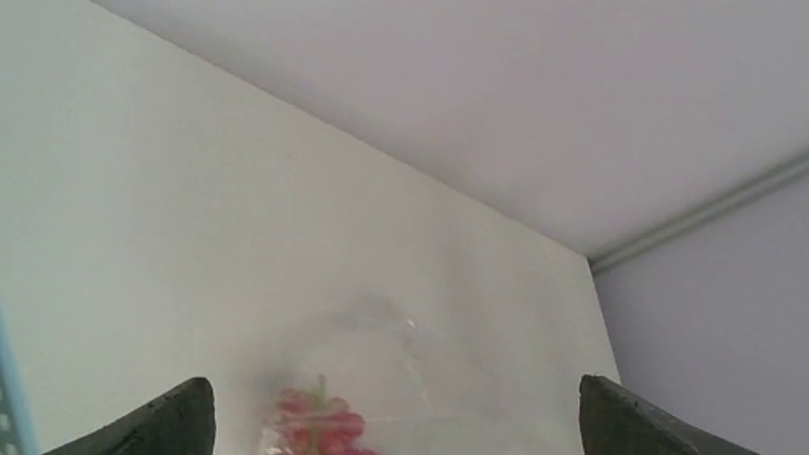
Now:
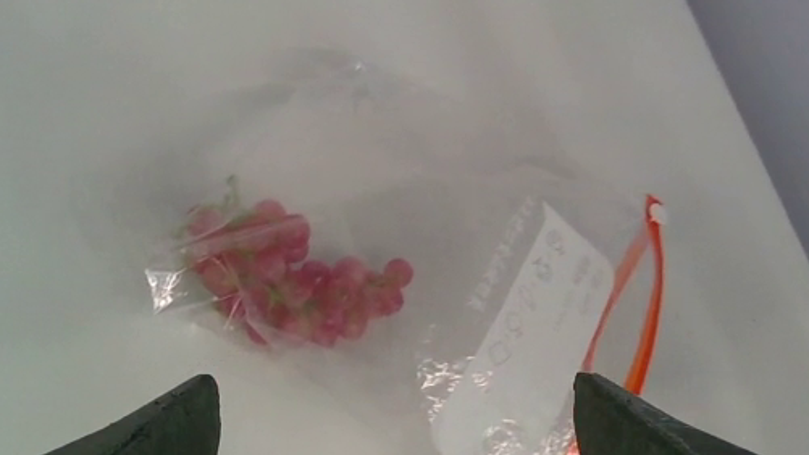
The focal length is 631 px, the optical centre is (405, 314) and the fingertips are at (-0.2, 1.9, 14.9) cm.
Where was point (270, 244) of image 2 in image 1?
[336, 429]
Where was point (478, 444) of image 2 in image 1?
out of view
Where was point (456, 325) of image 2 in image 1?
out of view
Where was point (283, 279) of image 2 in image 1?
out of view
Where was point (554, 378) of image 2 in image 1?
out of view
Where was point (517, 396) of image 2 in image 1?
out of view
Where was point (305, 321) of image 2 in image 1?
out of view
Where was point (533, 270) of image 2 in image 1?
out of view
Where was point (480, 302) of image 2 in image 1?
out of view
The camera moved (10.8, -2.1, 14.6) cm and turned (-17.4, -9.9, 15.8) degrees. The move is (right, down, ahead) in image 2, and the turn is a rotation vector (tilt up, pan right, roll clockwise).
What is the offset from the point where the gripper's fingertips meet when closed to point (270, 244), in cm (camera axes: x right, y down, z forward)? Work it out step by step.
Same point in image 1: (336, 429)
Lens distortion: small
Corrected for the turn = (336, 429) rotated by (17.4, 9.9, -15.8) degrees = (452, 237)
Disparity in x = 452 - 270 = 182 px
Pixels from centre = 452 - 405 = 47 px
Depth = (focal length · move right - pixels from centre · move ahead) / disparity = (631 · 10.8 - 47 · 14.6) / 182 = (6814.8 - 686.2) / 182 = 6128.6 / 182 = 33.7 cm
Right of the camera = (x - centre x) · depth / focal length = (270 - 405) · 33.7 / 631 = -7.2 cm
Down from the camera = (y - centre y) · depth / focal length = (244 - 314) · 33.7 / 631 = -3.7 cm
Offset = (right, down, depth) - fingertips = (-7.2, -3.7, 33.7) - (-0.2, 1.9, 14.9) = (-7.0, -5.6, 18.8) cm
Would closing now pinch that exact spot? no
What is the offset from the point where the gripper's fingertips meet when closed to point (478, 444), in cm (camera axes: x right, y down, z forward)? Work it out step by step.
Same point in image 1: out of view, so can't triangulate
Estimated depth ≈ 29.3 cm
Right of the camera = (x - centre x) · depth / focal length = (478 - 405) · 29.3 / 631 = 3.4 cm
Down from the camera = (y - centre y) · depth / focal length = (444 - 314) · 29.3 / 631 = 6.0 cm
Offset = (right, down, depth) - fingertips = (3.4, 6.0, 29.3) - (-0.2, 1.9, 14.9) = (3.6, 4.1, 14.4) cm
Would closing now pinch that exact spot? no
